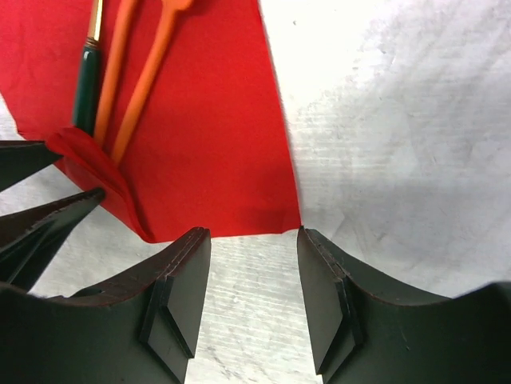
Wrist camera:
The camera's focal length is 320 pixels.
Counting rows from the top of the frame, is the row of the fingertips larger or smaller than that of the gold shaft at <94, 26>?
Larger.

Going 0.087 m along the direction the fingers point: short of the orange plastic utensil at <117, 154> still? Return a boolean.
False

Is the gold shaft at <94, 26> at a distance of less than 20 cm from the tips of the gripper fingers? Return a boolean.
True

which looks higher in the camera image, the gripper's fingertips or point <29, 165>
Point <29, 165>.

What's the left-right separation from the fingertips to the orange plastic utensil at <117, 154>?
Left 0.086 m.

